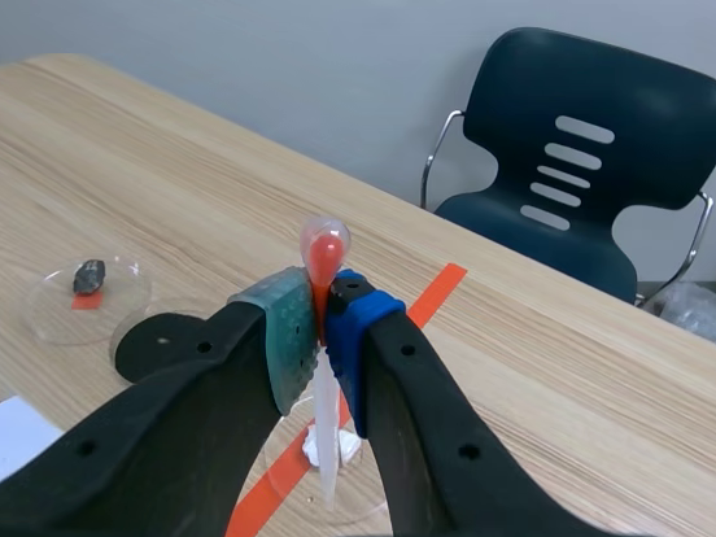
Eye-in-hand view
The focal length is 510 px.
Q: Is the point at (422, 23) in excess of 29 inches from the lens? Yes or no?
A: Yes.
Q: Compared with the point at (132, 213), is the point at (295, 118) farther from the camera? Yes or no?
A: Yes.
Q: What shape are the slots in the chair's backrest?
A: Elongated with rounded ends
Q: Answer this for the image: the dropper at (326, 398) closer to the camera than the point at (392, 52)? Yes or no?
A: Yes.
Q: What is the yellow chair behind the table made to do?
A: The chair is dark teal, not yellow, and it is made for sitting on.
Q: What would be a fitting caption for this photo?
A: Robot gripper holding a dropper over a dish
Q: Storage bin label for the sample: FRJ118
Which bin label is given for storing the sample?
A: The sample's storage bin label is FRJ118.
